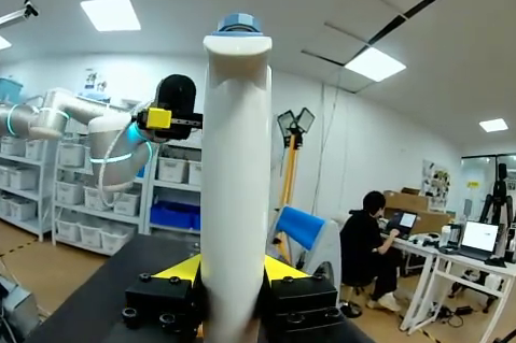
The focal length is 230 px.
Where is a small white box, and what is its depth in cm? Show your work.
Location: (171, 168)
Opposite edges: (158, 170), (186, 170)
Size in the image = 186 − 158 = 28 px
Actual size ≈ 28.6 cm
Depth = focal length × actual size ÷ size in the image = 230 × 28.6 ÷ 28 = 234.9 cm
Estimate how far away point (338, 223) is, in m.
2.535
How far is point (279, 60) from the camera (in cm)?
259.3
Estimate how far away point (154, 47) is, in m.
2.533
